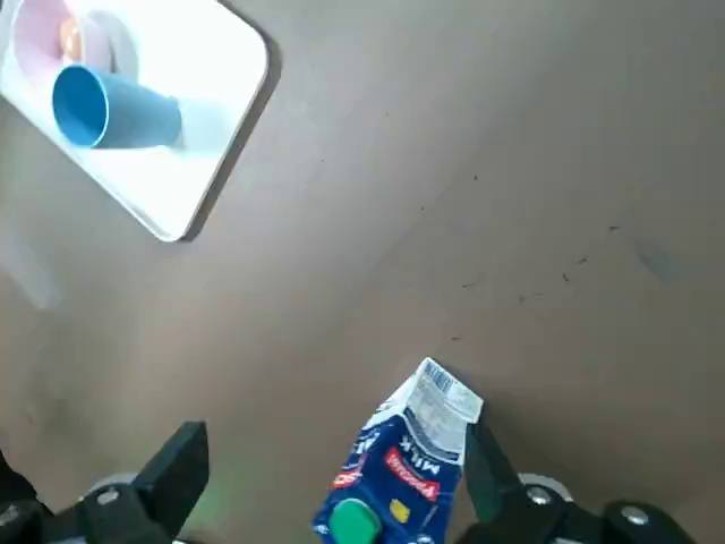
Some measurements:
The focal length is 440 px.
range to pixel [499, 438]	43.7 centimeters
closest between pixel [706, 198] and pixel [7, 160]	pixel [706, 198]
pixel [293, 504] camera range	55.2 centimeters
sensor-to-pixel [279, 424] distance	53.7 centimeters
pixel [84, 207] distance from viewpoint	59.2 centimeters
